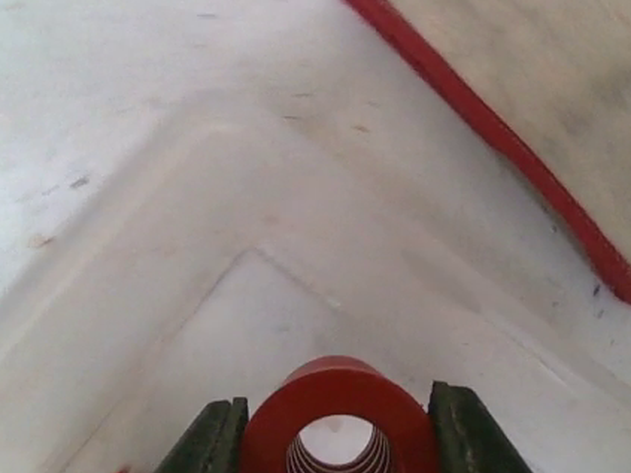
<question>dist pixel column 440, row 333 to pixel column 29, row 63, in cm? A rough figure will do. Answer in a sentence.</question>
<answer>That's roughly 14 cm.</answer>
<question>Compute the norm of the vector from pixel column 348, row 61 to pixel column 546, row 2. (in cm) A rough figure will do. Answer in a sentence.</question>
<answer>It comes to 6 cm.</answer>
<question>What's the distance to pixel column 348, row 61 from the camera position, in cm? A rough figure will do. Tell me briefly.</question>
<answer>About 17 cm.</answer>
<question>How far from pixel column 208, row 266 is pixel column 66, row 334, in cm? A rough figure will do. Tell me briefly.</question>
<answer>approx 4 cm</answer>
